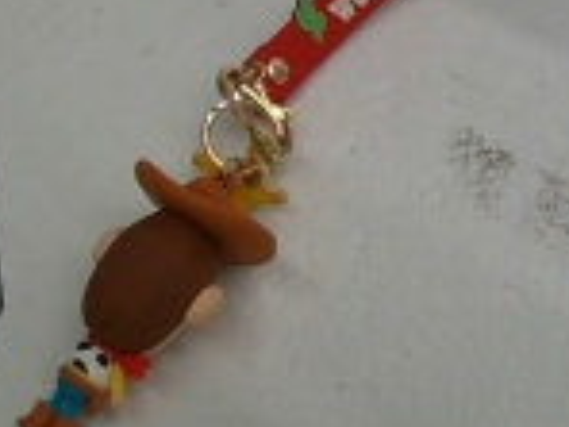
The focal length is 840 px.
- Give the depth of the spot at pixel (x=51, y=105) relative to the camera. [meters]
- 0.256 meters
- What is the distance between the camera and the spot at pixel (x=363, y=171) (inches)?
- 9.2 inches
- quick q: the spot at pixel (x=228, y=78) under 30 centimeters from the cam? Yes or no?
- yes
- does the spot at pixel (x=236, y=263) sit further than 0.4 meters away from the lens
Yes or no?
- no
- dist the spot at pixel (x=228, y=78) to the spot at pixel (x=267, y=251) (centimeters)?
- 5.9 centimeters
